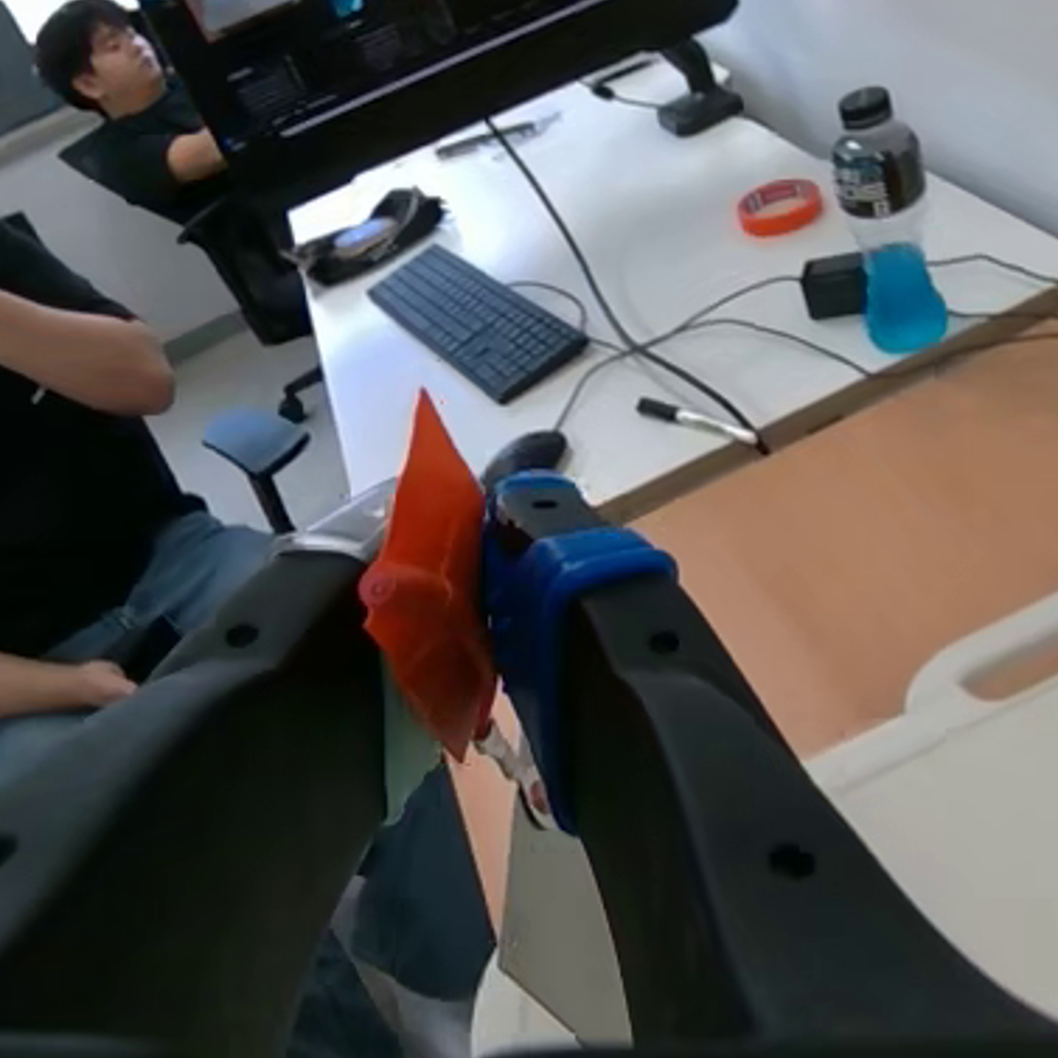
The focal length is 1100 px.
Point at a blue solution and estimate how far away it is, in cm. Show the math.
Pixel: (907, 318)
Endpoints: (906, 242), (906, 352)
Apparent size = 352 - 242 = 110 px
Real size ≈ 9.3 cm
Distance from the camera = focal length × real size / apparent size = 1100 × 9.3 / 110 = 93.0 cm
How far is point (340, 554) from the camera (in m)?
0.107
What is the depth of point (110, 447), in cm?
129.2
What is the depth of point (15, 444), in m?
1.194
